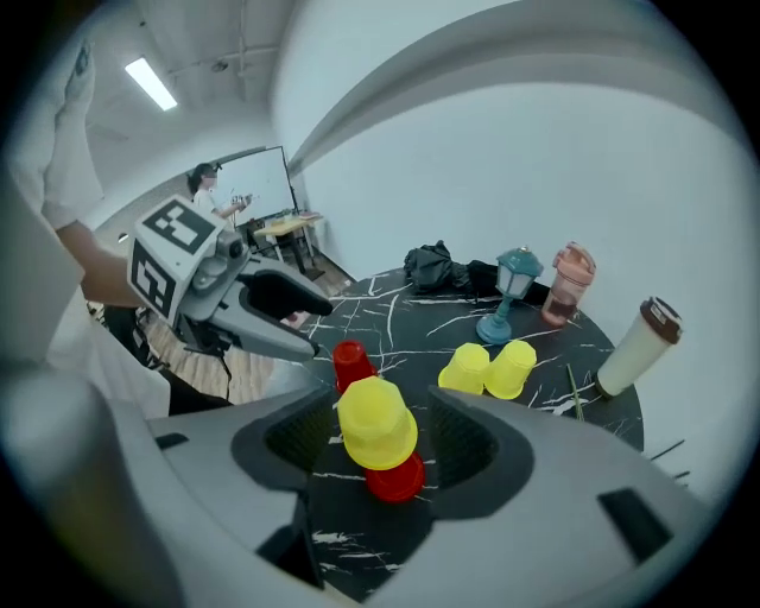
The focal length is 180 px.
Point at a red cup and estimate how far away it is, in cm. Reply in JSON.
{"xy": [352, 363], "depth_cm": 23.6}
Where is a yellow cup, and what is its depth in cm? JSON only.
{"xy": [378, 428], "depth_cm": 8.2}
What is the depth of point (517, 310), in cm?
38.7
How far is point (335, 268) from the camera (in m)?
2.34
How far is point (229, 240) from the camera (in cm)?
13.2
